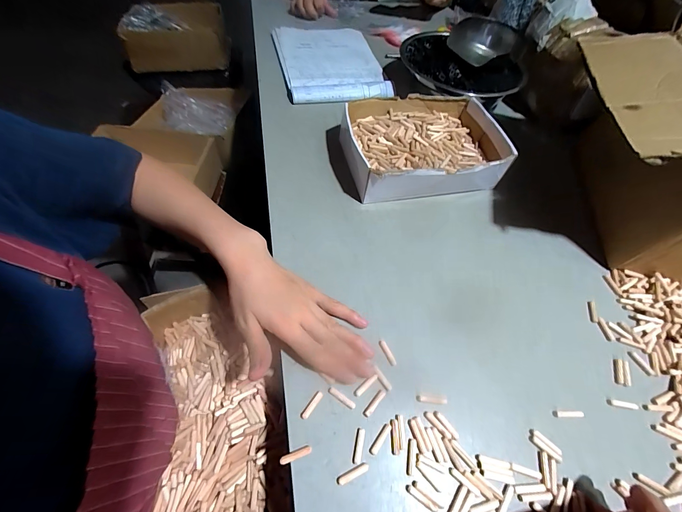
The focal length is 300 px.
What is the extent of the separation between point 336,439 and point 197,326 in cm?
26.0

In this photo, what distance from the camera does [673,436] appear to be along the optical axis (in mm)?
312

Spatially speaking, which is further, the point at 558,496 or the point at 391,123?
the point at 391,123

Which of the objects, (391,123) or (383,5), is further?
(383,5)

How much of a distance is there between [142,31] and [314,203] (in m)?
0.927

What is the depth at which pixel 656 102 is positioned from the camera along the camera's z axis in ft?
1.126

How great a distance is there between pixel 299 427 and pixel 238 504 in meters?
0.131

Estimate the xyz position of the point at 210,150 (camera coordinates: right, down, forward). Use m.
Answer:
(-0.352, -0.284, 0.817)

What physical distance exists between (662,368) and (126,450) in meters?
0.542

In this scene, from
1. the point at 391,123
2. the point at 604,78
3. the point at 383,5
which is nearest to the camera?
the point at 604,78

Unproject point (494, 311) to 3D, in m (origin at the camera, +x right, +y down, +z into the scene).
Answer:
(0.190, 0.069, 0.376)

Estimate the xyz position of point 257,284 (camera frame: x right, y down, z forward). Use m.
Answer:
(-0.087, 0.030, 0.316)

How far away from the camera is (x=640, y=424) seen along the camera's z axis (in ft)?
1.041

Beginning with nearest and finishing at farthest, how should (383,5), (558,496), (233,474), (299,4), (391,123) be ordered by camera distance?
(558,496) < (233,474) < (391,123) < (299,4) < (383,5)

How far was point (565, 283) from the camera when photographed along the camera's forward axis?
400 mm

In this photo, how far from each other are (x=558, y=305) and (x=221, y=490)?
0.452 meters

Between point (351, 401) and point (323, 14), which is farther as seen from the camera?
point (323, 14)

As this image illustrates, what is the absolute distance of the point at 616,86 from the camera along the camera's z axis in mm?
368

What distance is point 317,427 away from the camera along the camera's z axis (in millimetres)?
292

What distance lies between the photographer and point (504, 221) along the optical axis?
18.27 inches

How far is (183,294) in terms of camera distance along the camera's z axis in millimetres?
408

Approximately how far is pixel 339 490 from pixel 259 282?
20.4 cm

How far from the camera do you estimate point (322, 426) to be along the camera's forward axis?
0.293 metres
